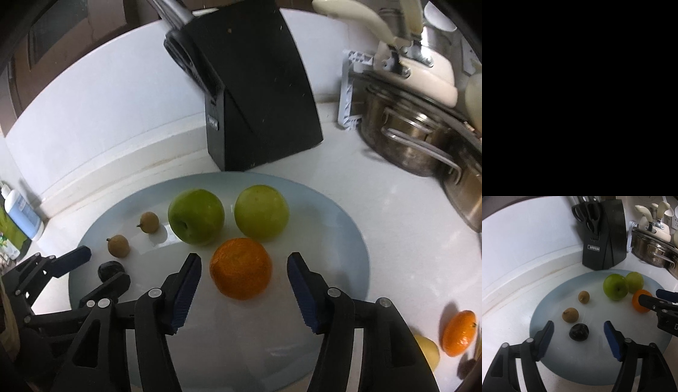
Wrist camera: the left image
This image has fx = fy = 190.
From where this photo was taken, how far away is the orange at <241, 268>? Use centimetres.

11.7 centimetres

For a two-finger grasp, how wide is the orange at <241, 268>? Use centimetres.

4.2 centimetres

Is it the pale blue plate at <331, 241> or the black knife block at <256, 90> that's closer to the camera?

The pale blue plate

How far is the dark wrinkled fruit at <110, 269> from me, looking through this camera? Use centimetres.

13.9 centimetres

